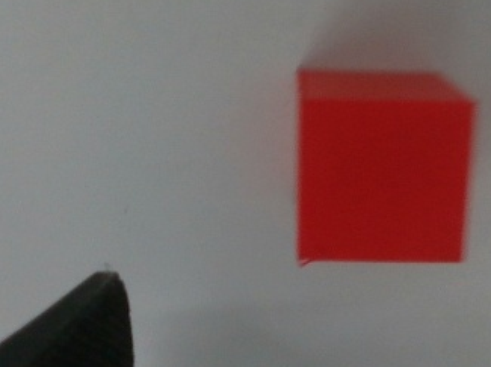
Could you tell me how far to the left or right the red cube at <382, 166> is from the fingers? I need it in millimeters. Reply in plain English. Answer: The left/right displacement of the red cube at <382, 166> relative to the tool tip is 16 mm right.
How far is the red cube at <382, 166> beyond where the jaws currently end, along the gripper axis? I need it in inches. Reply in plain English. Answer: The approach-axis offset between the TCP and the red cube at <382, 166> is 2.8 in.
